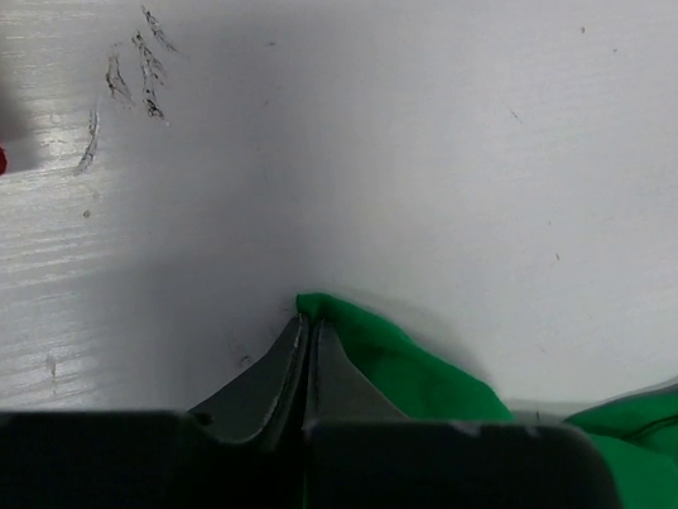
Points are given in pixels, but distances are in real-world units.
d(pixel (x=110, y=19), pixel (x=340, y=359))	9.6 centimeters
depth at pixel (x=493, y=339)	17.9 centimeters
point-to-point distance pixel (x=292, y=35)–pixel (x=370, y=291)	7.7 centimeters
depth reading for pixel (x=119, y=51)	11.9 centimeters
